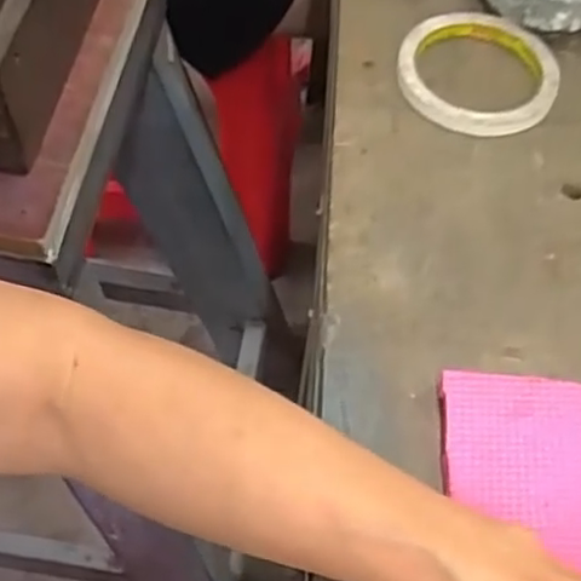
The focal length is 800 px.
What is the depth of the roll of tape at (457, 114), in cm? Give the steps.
Endpoints: (396, 72), (560, 72)
Actual size ≈ 10.1 cm
Size in pixels = 560 − 396 = 164 px
Distance from the camera = focal length × actual size ÷ size in pixels = 800 × 10.1 ÷ 164 = 49.3 cm
